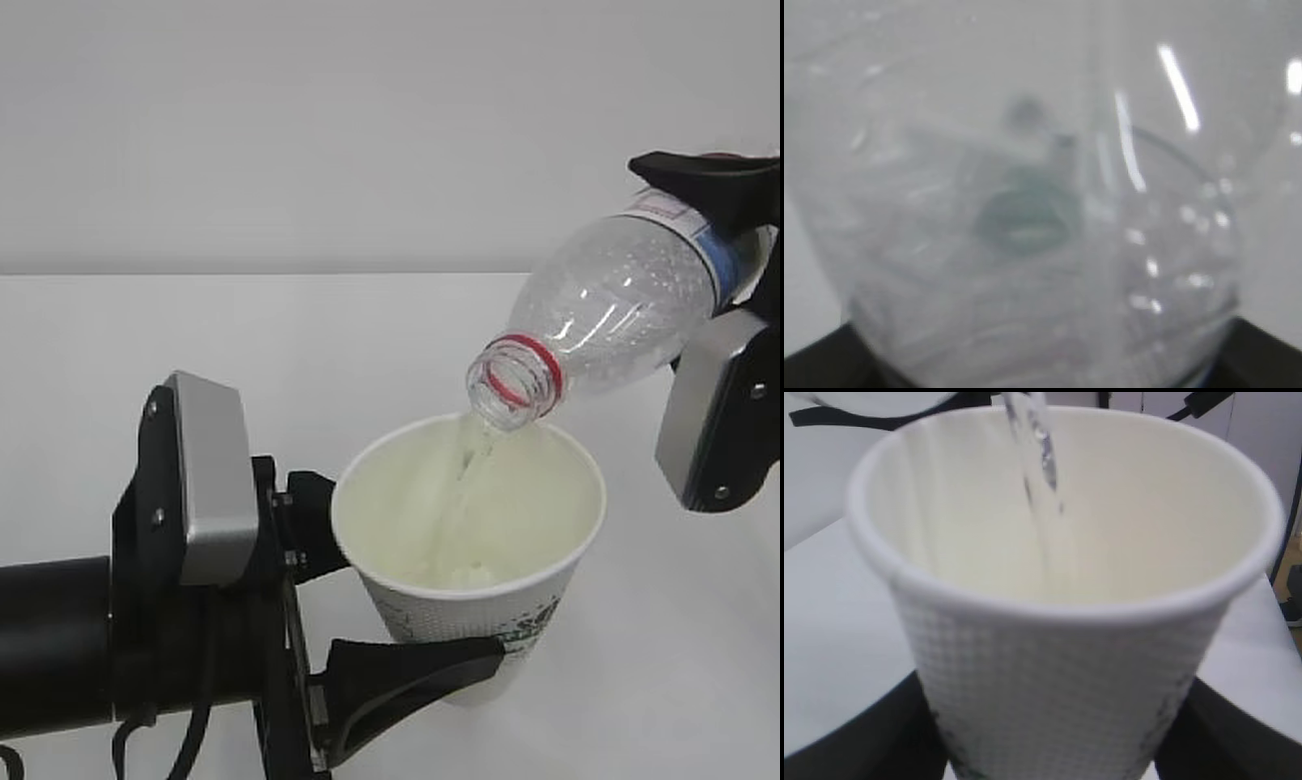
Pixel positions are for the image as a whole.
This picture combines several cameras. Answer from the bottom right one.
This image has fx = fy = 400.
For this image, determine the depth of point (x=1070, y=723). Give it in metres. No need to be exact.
0.07 m
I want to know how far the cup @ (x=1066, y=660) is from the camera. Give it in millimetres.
57 mm
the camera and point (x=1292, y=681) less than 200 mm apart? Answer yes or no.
no
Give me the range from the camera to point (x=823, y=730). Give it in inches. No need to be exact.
11 in
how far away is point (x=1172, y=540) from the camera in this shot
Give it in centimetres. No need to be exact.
10 cm
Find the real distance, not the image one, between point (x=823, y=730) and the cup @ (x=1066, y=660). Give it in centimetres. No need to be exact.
29 cm
